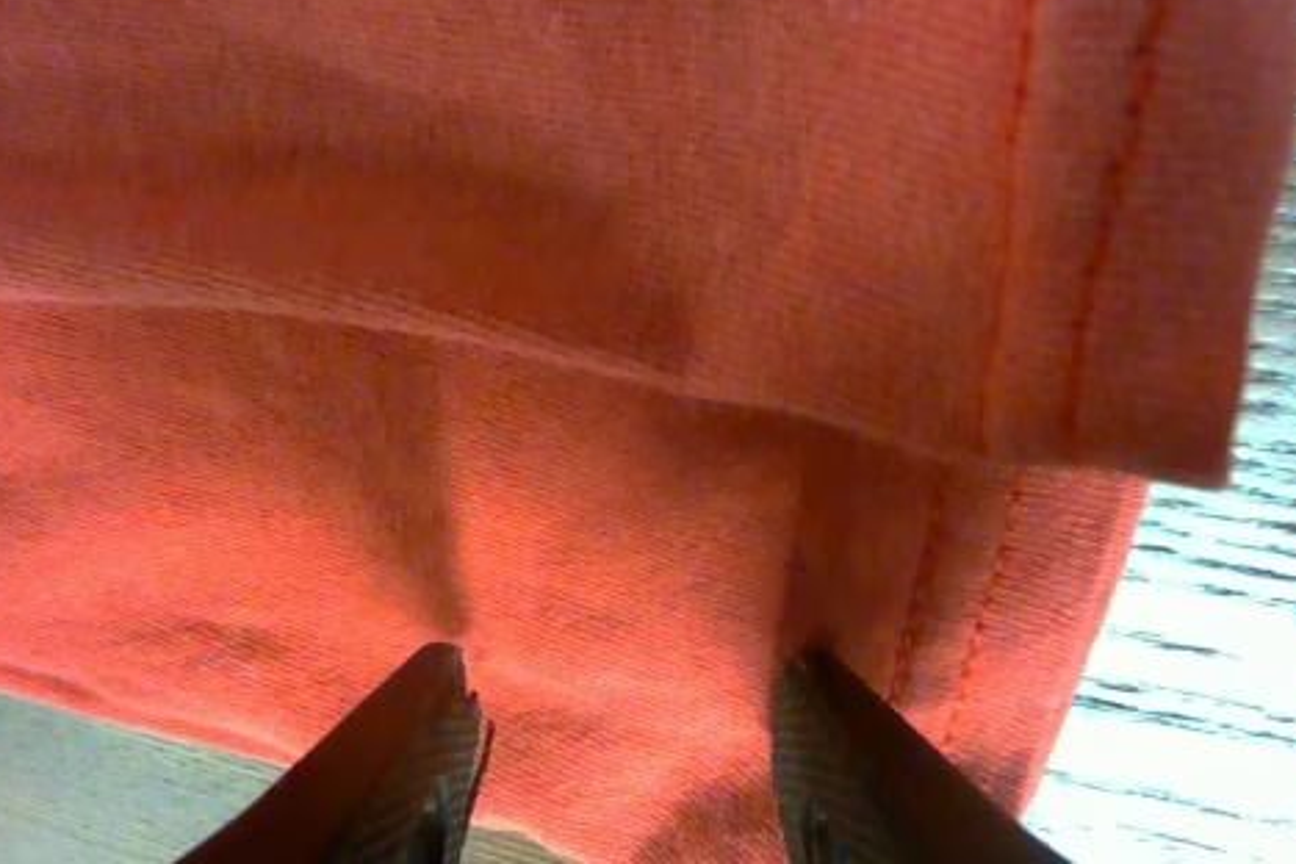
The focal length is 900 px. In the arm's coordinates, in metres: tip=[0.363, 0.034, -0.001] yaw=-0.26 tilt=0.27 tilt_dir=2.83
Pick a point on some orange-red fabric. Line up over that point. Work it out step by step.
Orange-red fabric: pixel (552, 267)
Spot straight below the gripper: (629, 666)
Offset right in the picture ≈ -0.009 m
Offset up in the picture ≈ 0.045 m
Picture right, in the arm's axes = (cos(yaw), sin(yaw)) = (cos(-0.26), sin(-0.26)) = (0.966, -0.257)
Picture up, in the arm's axes = (-sin(yaw), cos(yaw)) = (0.257, 0.966)
Move = offset right · picture right + offset up · picture up = -0.009 · (0.966, -0.257) + 0.045 · (0.257, 0.966) = (0.003, 0.046) m
Target = tip + move = (0.363, 0.034) + (0.003, 0.046) = (0.366, 0.080) m
Length of the move = √(0.003² + 0.046²) = 0.046 m
Lined up to begin with (within 0.02 m)? 0.046 ≥ 0.02, so no
